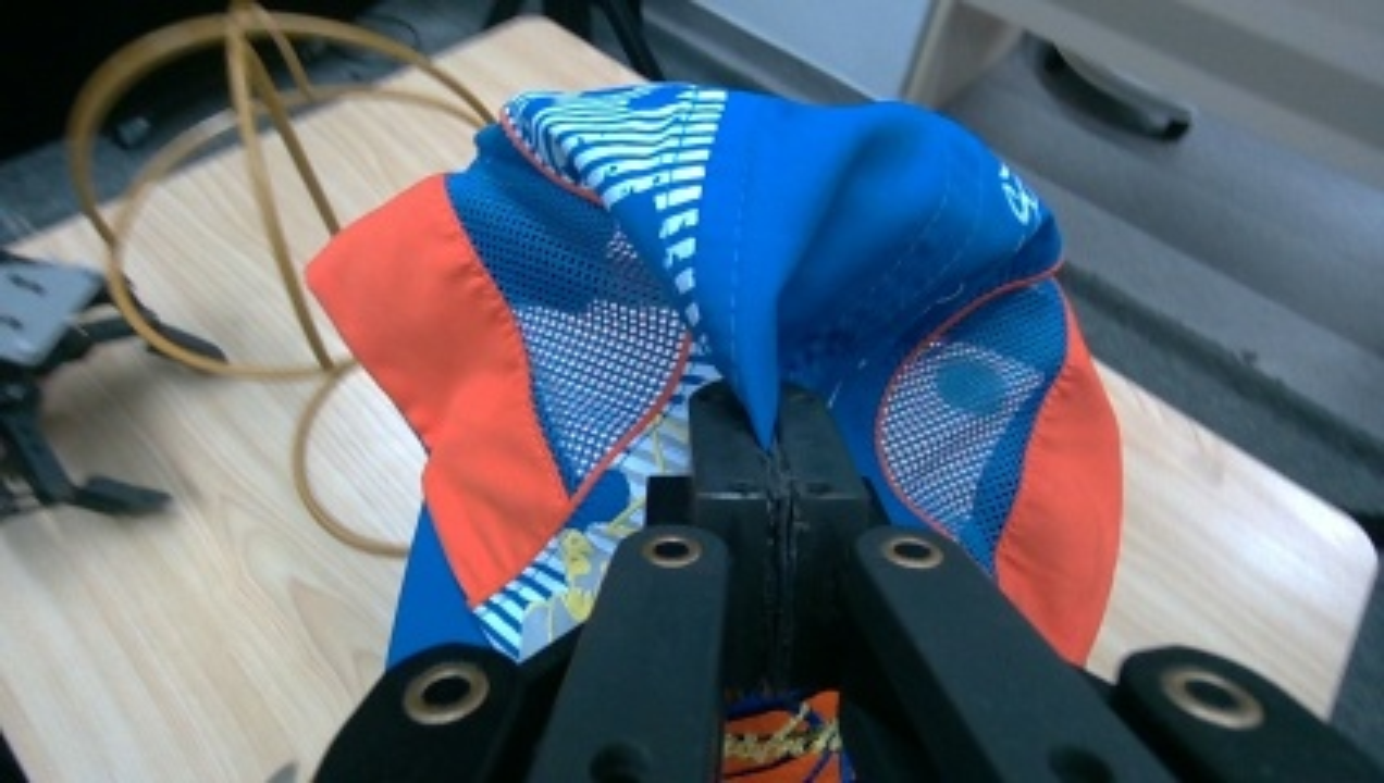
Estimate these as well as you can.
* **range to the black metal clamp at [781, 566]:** 10.2 cm
